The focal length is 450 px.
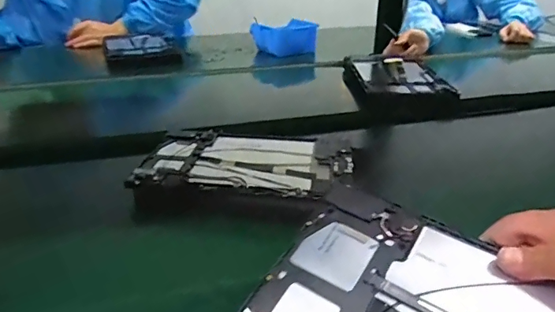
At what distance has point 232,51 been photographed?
3.557 ft

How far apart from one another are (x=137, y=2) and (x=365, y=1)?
0.729 m

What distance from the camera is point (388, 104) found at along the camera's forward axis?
760mm

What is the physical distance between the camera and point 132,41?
41.95 inches

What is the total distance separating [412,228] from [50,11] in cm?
124.2

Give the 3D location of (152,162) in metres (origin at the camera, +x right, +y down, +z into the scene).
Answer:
(-0.142, 0.008, 0.517)

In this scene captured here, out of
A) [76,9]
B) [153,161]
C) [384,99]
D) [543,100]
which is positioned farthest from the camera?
[76,9]

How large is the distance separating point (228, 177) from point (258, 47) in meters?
0.646

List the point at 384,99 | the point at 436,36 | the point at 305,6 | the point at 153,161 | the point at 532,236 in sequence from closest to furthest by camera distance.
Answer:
the point at 532,236 → the point at 153,161 → the point at 384,99 → the point at 436,36 → the point at 305,6

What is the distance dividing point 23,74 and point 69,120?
0.162 m

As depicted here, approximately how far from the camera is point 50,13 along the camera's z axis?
122.2 cm

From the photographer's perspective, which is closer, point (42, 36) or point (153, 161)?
point (153, 161)

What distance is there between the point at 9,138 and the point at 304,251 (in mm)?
1138

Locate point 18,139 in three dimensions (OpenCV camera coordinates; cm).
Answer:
(-67.8, -4.2, 118.8)

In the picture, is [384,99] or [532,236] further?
[384,99]

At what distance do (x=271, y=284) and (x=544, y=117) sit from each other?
0.762 metres

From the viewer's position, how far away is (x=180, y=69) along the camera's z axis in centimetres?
98.5

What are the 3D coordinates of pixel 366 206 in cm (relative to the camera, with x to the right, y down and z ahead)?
(5.9, 3.3, 29.9)

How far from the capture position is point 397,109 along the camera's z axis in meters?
0.753

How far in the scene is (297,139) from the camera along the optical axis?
23.01 inches

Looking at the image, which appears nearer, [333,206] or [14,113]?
[333,206]

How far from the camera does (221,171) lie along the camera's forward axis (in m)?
0.503

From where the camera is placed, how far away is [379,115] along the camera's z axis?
2.522 ft
